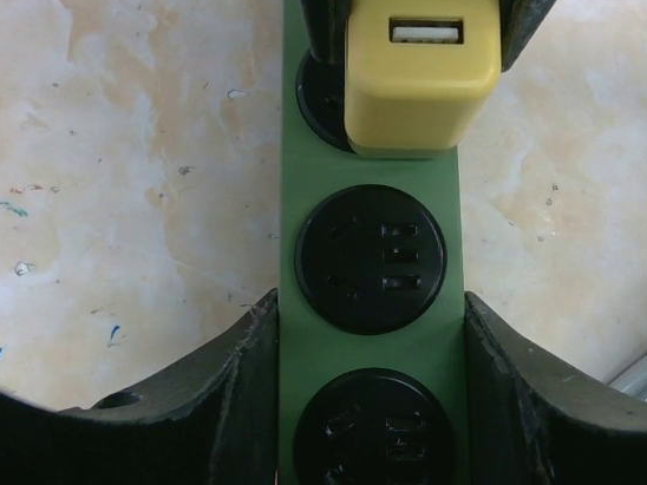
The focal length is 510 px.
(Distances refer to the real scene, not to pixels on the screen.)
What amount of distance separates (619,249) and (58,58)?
0.193 meters

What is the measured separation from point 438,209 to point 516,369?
0.163 ft

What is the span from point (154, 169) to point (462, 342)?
0.109 meters

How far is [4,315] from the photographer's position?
0.161m

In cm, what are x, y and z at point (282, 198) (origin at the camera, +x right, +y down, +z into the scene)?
(-1.0, -1.1, 12.8)

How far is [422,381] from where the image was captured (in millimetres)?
118

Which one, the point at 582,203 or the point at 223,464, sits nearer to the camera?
the point at 223,464

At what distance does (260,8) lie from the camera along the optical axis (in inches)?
6.93

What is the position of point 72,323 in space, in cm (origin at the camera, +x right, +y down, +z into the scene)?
(-7.4, 2.4, 16.0)

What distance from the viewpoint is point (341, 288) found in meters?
0.121

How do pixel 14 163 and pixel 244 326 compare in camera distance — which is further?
pixel 14 163

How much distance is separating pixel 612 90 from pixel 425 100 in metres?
0.116

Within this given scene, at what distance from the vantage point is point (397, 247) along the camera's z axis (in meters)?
0.121

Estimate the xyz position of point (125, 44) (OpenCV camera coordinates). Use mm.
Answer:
(-65, -66, 176)

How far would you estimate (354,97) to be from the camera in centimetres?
8.8

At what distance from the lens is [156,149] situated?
0.553 feet

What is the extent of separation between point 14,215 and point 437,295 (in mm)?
133

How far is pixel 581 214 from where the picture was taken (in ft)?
0.512

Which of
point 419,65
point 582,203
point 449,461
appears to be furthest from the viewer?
point 582,203

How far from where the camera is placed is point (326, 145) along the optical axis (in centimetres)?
12.9

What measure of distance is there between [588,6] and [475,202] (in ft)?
0.276

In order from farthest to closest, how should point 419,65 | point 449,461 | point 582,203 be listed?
1. point 582,203
2. point 449,461
3. point 419,65

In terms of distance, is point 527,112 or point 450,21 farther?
point 527,112
